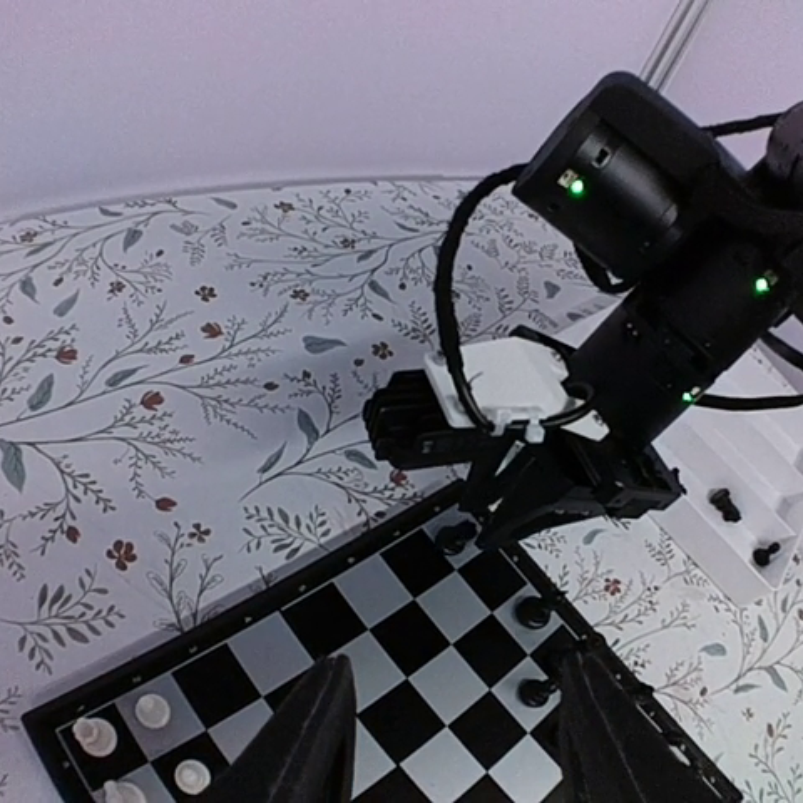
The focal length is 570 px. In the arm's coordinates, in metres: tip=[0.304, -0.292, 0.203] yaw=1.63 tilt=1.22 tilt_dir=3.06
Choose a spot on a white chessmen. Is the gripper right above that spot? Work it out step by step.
White chessmen: at (96, 735)
Going straight down, the gripper lands at: (312, 764)
Error right in the picture ≈ -0.097 m
Error up in the picture ≈ -0.010 m (as if seen from straight overhead; perspective puts the point's pixel above the landing spot)
Picture right, in the arm's axes = (cos(yaw), sin(yaw)) = (cos(1.63), sin(1.63)) = (-0.059, 0.998)
Picture up, in the arm's axes = (-sin(yaw), cos(yaw)) = (-0.998, -0.059)
Move = error right × picture right + error up × picture up = -0.097 × (-0.059, 0.998) + (-0.010) × (-0.998, -0.059) = (0.016, -0.096) m
Target = tip + move = (0.304, -0.292) + (0.016, -0.096) = (0.320, -0.388) m
Distance to move = √(0.016² + (-0.096)²) = 0.097 m
Lined up (within 0.02 m)? 0.097 ≥ 0.02, so no
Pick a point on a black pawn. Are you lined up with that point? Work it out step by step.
Black pawn: at (531, 611)
Going straight down, the gripper lands at: (312, 764)
Error right in the picture ≈ 0.110 m
Error up in the picture ≈ 0.092 m
Picture right, in the arm's axes = (cos(yaw), sin(yaw)) = (cos(1.63), sin(1.63)) = (-0.059, 0.998)
Picture up, in the arm's axes = (-sin(yaw), cos(yaw)) = (-0.998, -0.059)
Move = error right × picture right + error up × picture up = 0.110 × (-0.059, 0.998) + 0.092 × (-0.998, -0.059) = (-0.098, 0.104) m
Target = tip + move = (0.304, -0.292) + (-0.098, 0.104) = (0.206, -0.188) m
Distance to move = √((-0.098)² + 0.104²) = 0.143 m
Lined up (within 0.02 m)? 0.143 ≥ 0.02, so no
